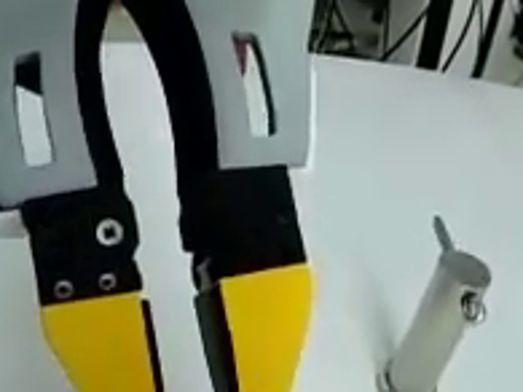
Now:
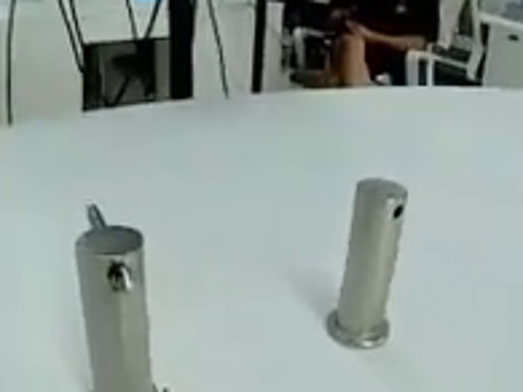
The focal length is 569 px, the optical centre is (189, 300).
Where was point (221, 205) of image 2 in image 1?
[486, 208]
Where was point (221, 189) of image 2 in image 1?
[486, 189]
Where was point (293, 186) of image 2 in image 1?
out of view
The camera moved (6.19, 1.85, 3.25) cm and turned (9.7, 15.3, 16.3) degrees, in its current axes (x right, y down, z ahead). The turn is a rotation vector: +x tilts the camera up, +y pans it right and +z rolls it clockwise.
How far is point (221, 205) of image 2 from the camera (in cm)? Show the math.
Match in image 1: (486, 208)
Lens distortion: too large to triangulate
Depth ≈ 33.5 cm
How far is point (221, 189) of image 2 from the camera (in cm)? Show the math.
Match in image 1: (486, 189)
Lens distortion: too large to triangulate
Depth ≈ 35.6 cm
